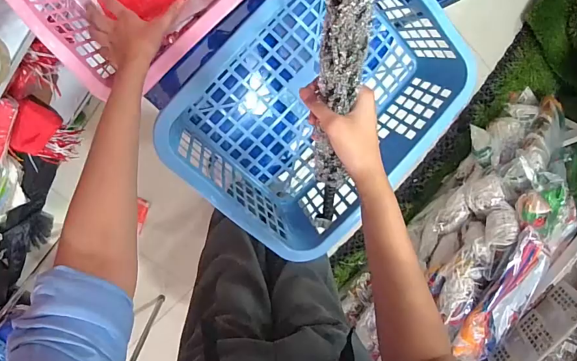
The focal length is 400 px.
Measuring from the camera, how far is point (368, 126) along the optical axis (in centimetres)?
40.8

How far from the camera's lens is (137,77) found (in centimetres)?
40.9

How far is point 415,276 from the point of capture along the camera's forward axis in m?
0.396

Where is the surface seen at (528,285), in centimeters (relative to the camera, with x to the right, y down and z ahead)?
(64.7, 30.3, 91.1)

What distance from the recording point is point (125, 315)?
0.943ft

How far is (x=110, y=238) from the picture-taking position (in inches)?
12.83

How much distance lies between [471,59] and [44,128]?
0.973m

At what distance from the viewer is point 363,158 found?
405 millimetres

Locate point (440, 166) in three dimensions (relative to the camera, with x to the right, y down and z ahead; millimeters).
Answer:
(489, -31, 1227)

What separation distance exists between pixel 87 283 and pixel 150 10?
16.38 inches

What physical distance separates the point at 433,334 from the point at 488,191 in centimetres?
73.9

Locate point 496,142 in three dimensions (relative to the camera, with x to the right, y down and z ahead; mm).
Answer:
(587, -83, 1011)

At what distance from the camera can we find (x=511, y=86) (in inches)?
45.80

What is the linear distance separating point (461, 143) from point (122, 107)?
1.106 metres

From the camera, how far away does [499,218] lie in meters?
0.939

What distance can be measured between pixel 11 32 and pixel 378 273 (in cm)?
66.5

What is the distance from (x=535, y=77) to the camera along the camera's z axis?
1151 mm
